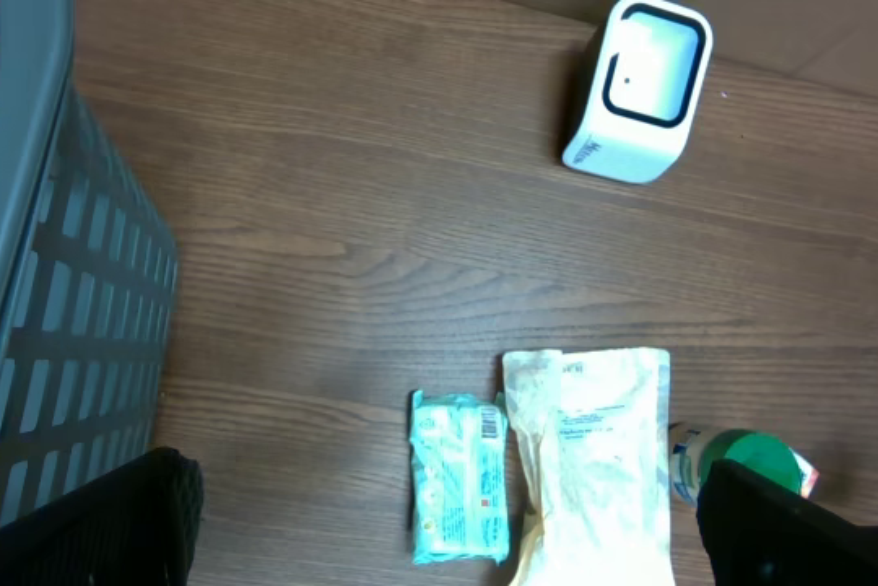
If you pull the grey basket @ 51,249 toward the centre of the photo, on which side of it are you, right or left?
right

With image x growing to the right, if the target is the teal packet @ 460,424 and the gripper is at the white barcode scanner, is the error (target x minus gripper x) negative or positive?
negative

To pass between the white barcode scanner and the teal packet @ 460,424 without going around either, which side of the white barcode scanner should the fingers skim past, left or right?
left

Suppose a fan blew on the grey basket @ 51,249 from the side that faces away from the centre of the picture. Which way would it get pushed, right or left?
right

